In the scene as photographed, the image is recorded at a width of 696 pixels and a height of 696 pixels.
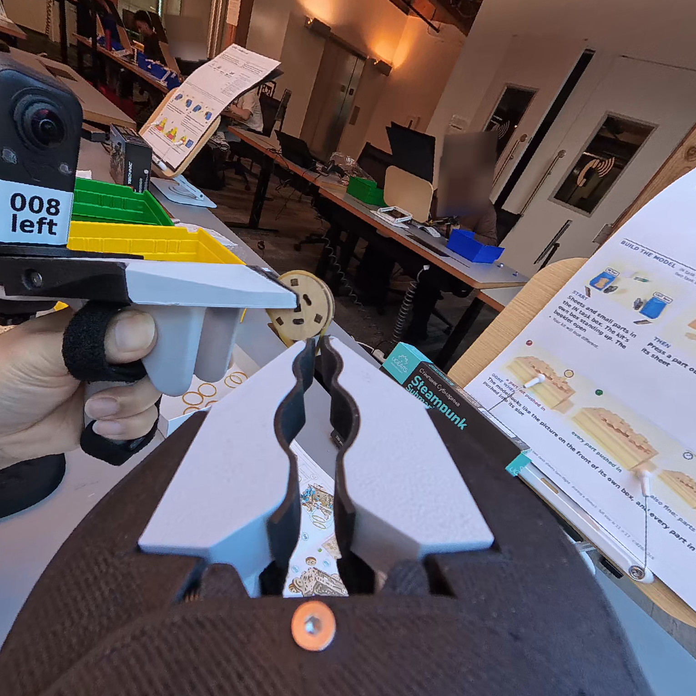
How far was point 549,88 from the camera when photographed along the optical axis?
4.122 metres

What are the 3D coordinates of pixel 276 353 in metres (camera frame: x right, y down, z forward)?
(-0.135, 0.014, 0.662)

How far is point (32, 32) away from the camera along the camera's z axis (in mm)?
4462

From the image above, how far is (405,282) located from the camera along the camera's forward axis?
3.526m

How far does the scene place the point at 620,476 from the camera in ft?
1.258

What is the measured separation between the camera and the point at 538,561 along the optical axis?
0.062 meters

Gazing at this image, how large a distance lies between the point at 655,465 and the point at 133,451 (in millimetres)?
457

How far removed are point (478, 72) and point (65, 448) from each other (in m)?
5.670

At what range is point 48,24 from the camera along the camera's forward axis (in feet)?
14.807

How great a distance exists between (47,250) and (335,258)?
269.3 cm

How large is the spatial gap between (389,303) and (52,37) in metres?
5.596

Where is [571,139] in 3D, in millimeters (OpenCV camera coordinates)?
(2227, -2079, 4064)

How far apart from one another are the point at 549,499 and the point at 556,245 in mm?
2644

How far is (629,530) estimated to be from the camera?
1.207 feet

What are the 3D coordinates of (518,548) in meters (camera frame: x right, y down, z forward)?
(0.029, 0.035, 0.064)

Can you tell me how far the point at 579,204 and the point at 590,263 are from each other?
4.406 meters

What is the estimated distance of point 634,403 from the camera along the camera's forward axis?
0.391m

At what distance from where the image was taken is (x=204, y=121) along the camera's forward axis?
1.076 meters
